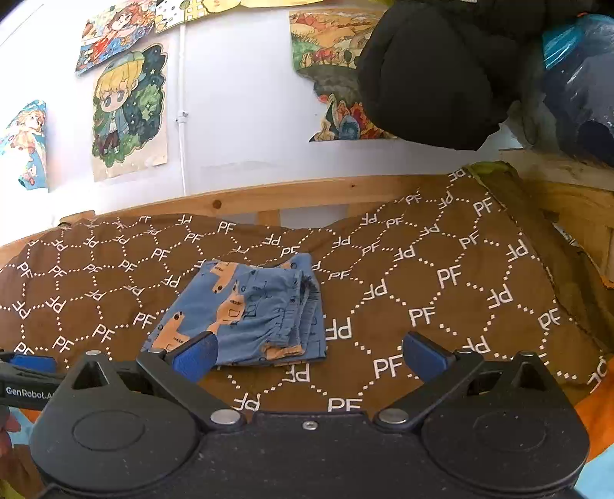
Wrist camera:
Which is further into the scene, the point at column 352, row 210 or the pants seen at column 245, row 311? Tell me briefly.
It's the point at column 352, row 210.
What depth does the camera see the point at column 307, row 260 at? Tell me briefly.
I'd say 415 mm.
Taking depth into account, what's the distance between the pants seen at column 245, row 311 and the point at column 307, row 260? Tell me briefly.
Roughly 116 mm.
Tell me the distance from the viewpoint to the point at column 110, row 445. Tell me briefly.
Approximately 37 mm.
Need depth of the point at column 328, row 141 from the camera. Tell me briefly.
618 mm, roughly.
